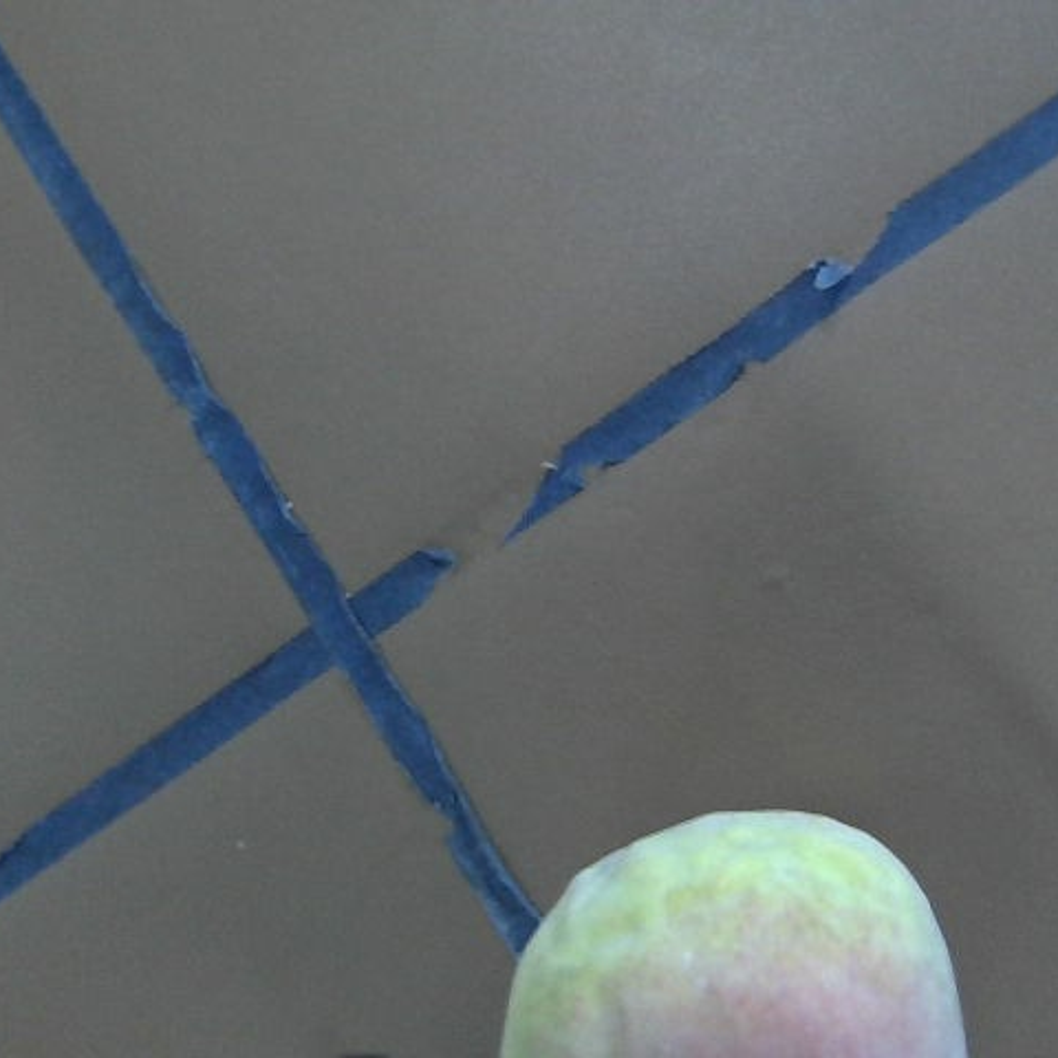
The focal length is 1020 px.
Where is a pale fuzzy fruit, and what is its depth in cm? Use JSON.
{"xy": [739, 935], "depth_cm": 13.9}
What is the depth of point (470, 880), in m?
0.21
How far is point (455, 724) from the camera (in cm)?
21.0
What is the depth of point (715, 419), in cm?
20.4
